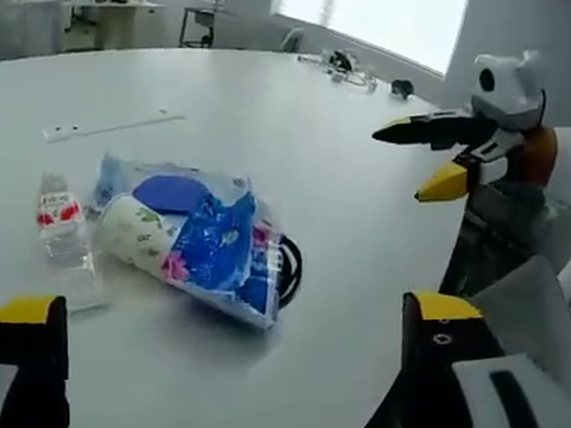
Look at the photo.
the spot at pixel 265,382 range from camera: 253 millimeters
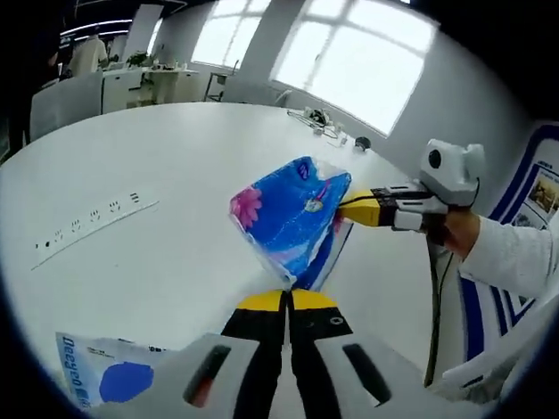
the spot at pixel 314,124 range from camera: 1204 millimeters
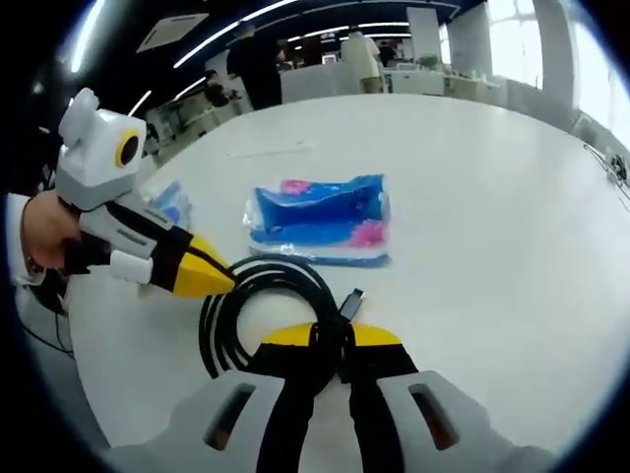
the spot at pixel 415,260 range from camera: 151 millimeters
